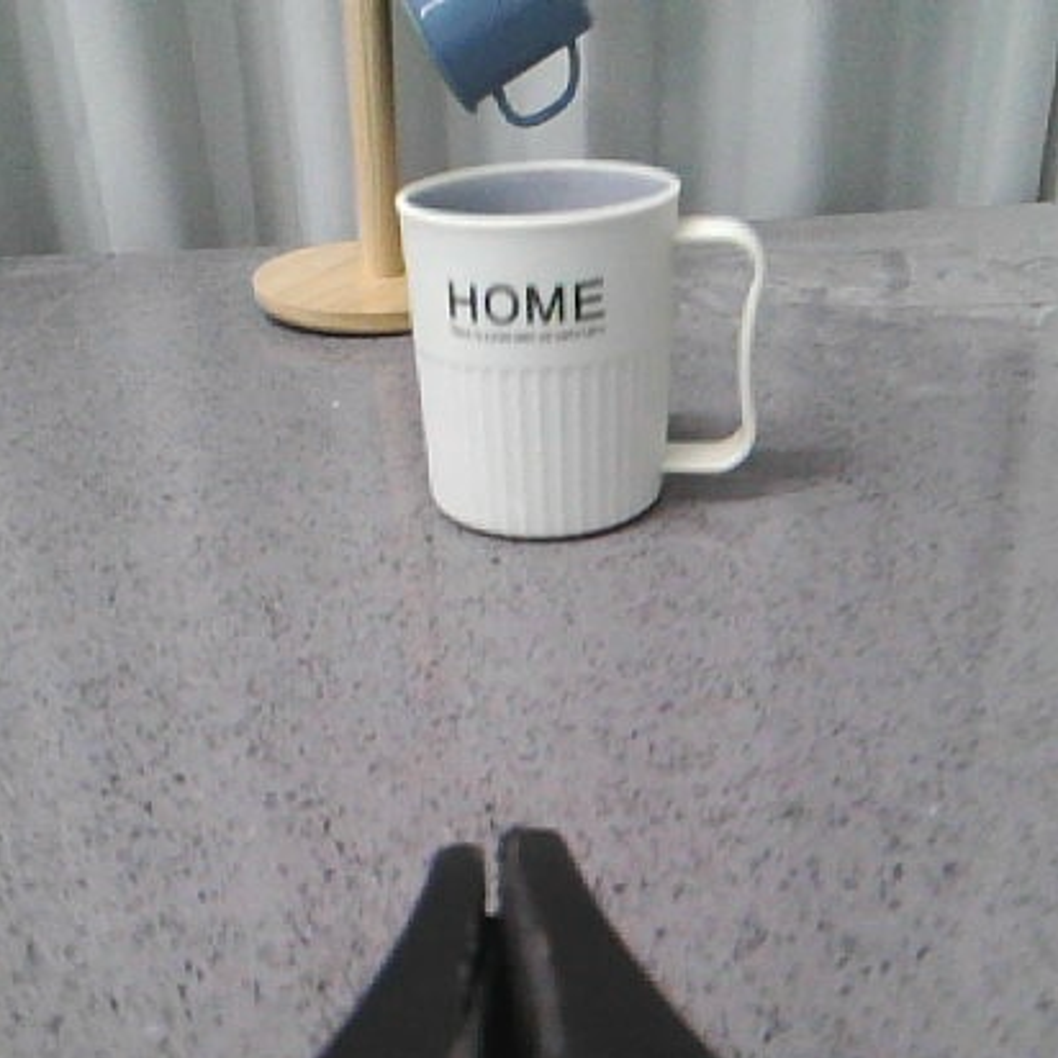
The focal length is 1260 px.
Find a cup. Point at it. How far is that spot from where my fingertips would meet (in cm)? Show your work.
Where the fingertips would meet: at (510, 933), depth ≈ 11.7 cm
Cup: at (540, 263), depth ≈ 34.8 cm
Ahead = object depth − fingertip depth = 34.8 − 11.7 = 23.1 cm
Right of the fingertips ≈ 1.4 cm
Down from the fingertips ≈ -12.1 cm
Distance = √(ahead² + right² + down²) = √(23.1² + 1.4² + (-12.1)²) = 26.1 cm
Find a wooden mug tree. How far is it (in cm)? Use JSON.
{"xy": [335, 288], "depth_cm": 61.5}
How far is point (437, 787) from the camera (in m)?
0.287
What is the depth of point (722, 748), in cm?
29.4
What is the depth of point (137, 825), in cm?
28.1
